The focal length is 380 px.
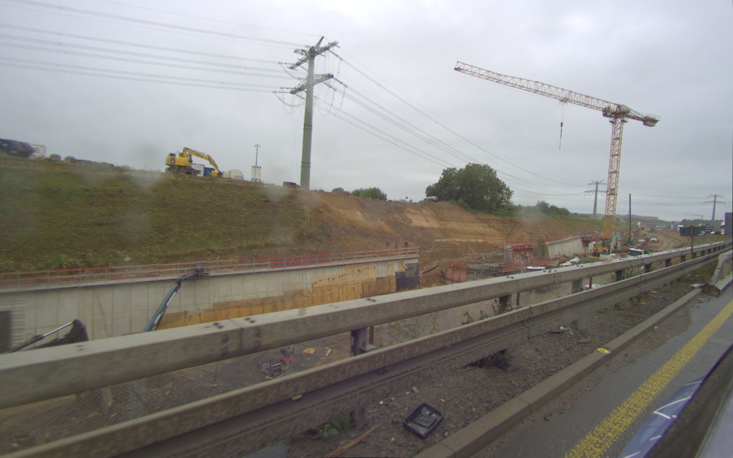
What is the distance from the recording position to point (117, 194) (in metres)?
42.0

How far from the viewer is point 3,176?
124ft

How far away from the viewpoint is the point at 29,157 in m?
53.7

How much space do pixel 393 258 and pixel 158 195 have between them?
30.5 meters

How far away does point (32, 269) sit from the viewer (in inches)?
1209

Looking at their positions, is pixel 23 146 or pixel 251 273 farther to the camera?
pixel 23 146

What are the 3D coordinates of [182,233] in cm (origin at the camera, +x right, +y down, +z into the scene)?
(-1948, 97, 4114)

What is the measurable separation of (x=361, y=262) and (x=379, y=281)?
3847 millimetres

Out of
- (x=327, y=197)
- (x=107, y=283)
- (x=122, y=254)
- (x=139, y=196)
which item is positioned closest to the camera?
(x=107, y=283)

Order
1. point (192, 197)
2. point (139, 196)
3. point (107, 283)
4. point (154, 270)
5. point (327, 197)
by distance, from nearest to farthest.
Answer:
1. point (107, 283)
2. point (154, 270)
3. point (139, 196)
4. point (192, 197)
5. point (327, 197)

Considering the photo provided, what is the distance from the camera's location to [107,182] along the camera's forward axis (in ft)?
142

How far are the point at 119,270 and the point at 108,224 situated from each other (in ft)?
21.6

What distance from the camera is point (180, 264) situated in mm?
37628

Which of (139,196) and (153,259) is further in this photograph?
(139,196)

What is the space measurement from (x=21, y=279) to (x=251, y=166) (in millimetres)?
38204

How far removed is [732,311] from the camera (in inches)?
267

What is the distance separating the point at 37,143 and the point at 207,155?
24.4 m

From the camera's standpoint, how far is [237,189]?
5296 centimetres

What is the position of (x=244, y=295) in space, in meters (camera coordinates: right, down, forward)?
(-11.95, 6.92, 38.56)

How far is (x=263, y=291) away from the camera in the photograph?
1571 inches

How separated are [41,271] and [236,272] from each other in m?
15.0

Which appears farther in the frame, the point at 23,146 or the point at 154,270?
the point at 23,146

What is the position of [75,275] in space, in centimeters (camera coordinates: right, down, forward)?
(-2255, 389, 2991)
